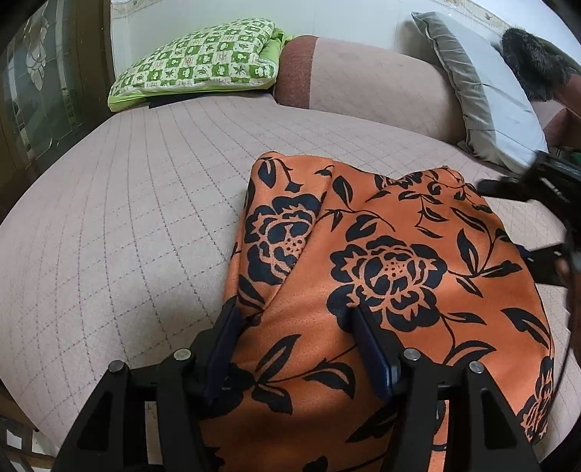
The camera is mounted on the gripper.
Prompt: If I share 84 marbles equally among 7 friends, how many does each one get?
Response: Each friend gets 12 marbles.

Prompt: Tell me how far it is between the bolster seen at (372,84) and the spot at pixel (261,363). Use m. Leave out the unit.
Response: 0.588

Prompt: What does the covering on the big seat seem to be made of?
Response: Quilted fabric

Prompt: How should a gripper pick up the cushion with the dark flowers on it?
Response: Pinch a fold of fabric gently

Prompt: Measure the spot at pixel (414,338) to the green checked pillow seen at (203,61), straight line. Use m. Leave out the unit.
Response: 0.645

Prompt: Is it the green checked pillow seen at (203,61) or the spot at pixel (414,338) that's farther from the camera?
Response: green checked pillow seen at (203,61)

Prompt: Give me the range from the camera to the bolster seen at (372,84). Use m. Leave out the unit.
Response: 0.453

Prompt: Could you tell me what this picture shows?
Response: A dark gripper reaches over an orange cushion with a black floral pattern on a pale quilted seat, with several other cushions along the back.

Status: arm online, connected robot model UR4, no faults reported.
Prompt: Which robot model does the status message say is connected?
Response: UR4

